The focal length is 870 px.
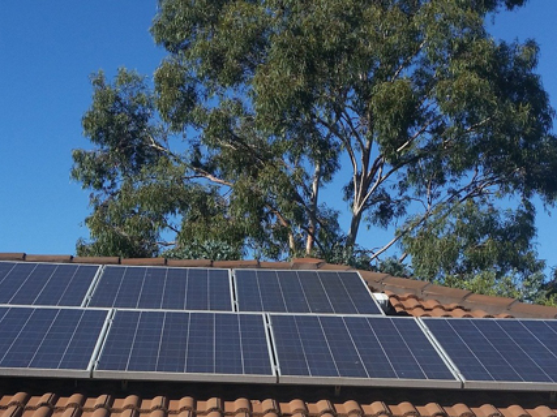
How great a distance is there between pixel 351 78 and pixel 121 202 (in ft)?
24.6

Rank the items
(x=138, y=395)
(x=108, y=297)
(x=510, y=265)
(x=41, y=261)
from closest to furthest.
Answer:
(x=138, y=395), (x=108, y=297), (x=41, y=261), (x=510, y=265)

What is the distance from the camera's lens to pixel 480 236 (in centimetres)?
2381

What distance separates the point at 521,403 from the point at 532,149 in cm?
1884

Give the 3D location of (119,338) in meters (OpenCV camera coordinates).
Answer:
(-1.52, 1.24, 8.20)

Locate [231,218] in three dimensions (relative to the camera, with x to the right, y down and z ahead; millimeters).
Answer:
(-1301, 271, 23934)

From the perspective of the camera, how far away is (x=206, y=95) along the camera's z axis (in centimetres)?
2688

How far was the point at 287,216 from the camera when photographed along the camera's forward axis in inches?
927

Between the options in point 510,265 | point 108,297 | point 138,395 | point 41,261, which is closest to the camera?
point 138,395

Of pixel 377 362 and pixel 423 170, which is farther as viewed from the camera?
pixel 423 170

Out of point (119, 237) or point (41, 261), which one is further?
point (119, 237)

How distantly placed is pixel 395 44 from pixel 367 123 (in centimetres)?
235

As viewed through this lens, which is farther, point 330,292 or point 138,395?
point 330,292

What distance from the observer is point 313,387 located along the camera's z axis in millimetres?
8016

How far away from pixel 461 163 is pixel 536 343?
16.3 metres

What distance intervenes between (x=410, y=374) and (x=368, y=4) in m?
19.4

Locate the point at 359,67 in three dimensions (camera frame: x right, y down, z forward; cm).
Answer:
(224, -392, 2417)

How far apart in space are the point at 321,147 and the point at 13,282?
51.7 ft

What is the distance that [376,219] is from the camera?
2792 cm

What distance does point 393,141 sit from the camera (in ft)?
79.7

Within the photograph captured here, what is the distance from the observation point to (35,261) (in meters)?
11.3

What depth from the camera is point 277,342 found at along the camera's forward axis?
27.4ft

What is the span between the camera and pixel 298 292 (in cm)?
1017
